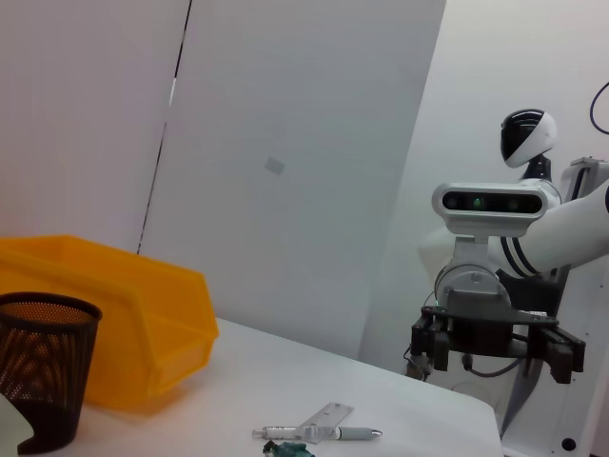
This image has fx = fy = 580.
Question: Of point <468, 154> and the pen at <319, 435>, which is a longer way from the camera? Answer in a sentence.
Answer: The farther one is point <468, 154>.

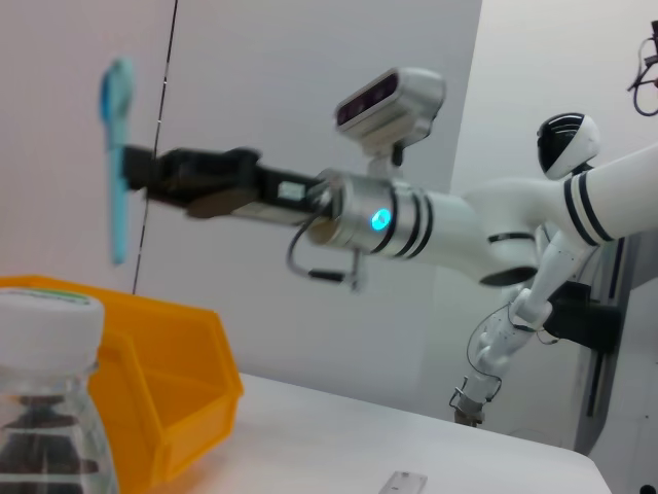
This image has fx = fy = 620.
Question: Of the bottle cap at <47, 309> and the yellow bin at <163, 390>, which is a longer way from the camera? Answer in a sentence.
Answer: The farther one is the yellow bin.

